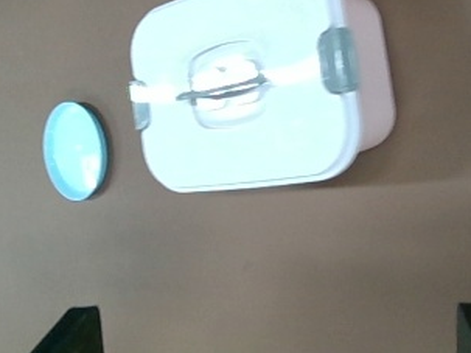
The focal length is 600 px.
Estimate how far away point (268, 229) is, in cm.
88.0
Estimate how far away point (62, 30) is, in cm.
115.4
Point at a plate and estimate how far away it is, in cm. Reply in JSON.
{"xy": [75, 145], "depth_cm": 112.5}
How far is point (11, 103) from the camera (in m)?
1.277
